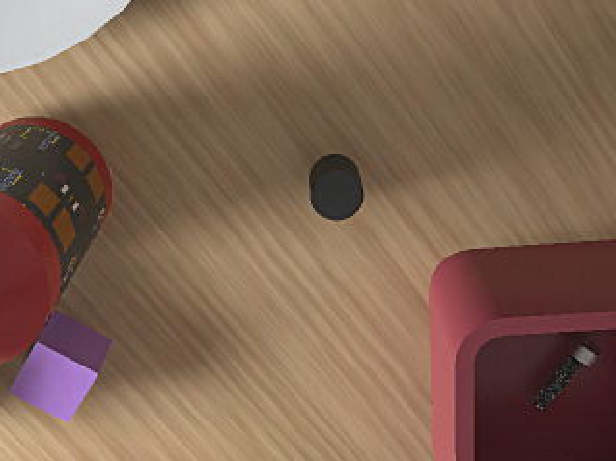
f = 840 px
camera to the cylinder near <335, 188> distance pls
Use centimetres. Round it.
around 36 centimetres
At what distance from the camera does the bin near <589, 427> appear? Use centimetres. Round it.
around 44 centimetres
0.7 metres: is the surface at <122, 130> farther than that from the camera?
no
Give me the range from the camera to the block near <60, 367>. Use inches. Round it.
around 15 inches
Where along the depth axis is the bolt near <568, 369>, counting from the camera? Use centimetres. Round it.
around 41 centimetres
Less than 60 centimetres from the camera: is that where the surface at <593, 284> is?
yes
